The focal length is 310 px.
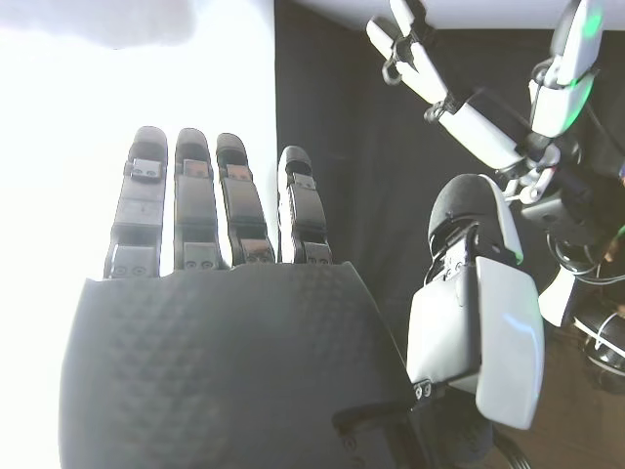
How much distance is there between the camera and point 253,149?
66.7 centimetres

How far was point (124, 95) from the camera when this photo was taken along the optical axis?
1.386ft

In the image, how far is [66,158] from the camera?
1.255 feet

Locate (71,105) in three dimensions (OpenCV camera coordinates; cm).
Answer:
(-30.4, -18.4, 37.2)

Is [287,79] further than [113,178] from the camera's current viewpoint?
Yes

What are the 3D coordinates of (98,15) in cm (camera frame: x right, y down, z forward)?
(-27.4, -30.0, 36.9)

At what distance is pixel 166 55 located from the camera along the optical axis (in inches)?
18.07

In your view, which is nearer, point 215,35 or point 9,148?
point 9,148

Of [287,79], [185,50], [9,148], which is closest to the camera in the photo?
[9,148]

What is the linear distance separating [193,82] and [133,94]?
113 millimetres

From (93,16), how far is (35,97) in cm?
12.8

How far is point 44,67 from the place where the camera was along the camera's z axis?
33.8cm

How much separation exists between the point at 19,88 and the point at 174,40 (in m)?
0.230

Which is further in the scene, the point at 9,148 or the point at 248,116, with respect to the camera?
the point at 248,116

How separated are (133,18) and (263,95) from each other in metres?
0.285

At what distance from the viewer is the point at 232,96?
58.8 cm

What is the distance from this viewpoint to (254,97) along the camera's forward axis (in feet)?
2.084

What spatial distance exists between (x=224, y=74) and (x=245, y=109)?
8.0 cm

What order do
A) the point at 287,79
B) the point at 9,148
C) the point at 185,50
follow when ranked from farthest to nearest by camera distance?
the point at 287,79
the point at 185,50
the point at 9,148

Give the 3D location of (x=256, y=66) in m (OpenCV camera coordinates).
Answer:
(-0.117, -0.373, 0.617)

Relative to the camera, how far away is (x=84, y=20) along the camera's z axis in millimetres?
358

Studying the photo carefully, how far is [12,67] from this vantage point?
314 millimetres

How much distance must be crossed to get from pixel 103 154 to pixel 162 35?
20.1 centimetres
